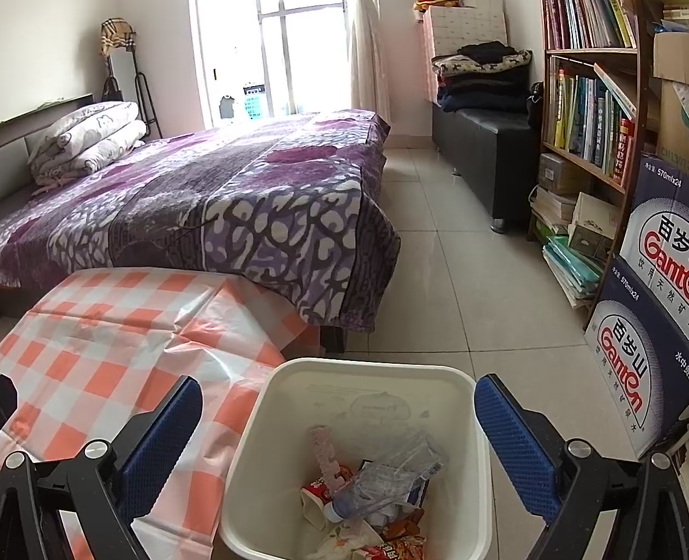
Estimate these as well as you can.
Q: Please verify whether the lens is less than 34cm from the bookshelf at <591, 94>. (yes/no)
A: No
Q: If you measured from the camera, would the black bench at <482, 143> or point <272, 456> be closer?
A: Point <272, 456>
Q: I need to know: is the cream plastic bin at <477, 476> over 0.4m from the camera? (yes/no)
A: No
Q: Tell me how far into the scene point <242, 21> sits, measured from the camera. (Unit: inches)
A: 80.8in
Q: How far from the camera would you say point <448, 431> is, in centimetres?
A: 35.3cm
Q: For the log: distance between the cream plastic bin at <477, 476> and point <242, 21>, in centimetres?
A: 306.4cm
